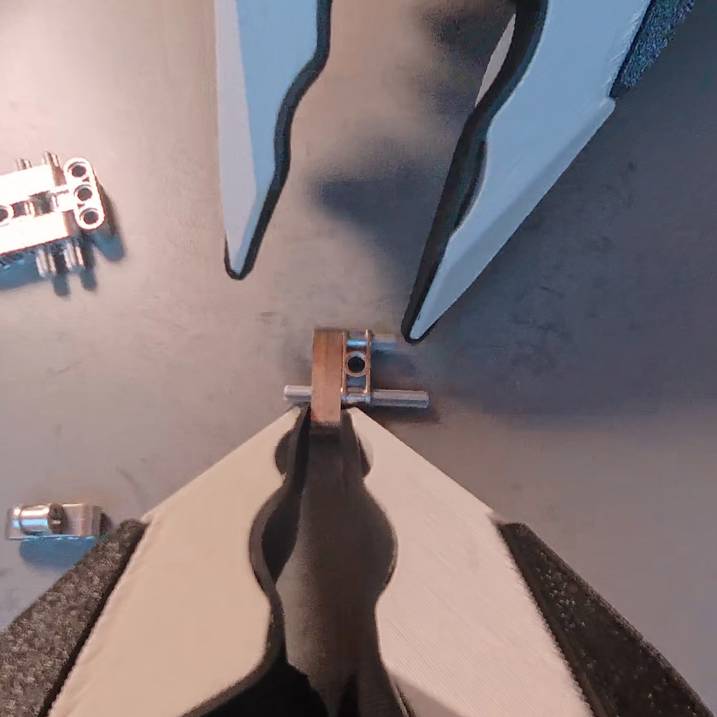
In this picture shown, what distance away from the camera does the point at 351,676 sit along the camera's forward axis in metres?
0.127

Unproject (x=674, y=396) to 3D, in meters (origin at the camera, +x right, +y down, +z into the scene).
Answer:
(0.090, 0.013, 0.165)

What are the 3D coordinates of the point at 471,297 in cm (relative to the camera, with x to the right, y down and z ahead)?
(3.3, -1.5, 17.4)

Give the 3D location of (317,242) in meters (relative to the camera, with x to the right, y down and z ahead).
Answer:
(-0.013, -0.032, 0.178)

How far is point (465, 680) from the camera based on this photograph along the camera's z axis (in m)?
0.064

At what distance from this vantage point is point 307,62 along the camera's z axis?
0.414 feet

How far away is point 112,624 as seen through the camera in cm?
7.0

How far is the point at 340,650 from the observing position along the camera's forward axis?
13.0 cm

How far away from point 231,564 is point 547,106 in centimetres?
11.0

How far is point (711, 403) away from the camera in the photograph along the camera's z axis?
0.540 ft

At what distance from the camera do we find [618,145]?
0.199m

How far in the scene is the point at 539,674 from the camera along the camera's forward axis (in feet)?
0.214

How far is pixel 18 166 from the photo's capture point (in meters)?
0.176

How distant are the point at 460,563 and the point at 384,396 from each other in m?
0.072
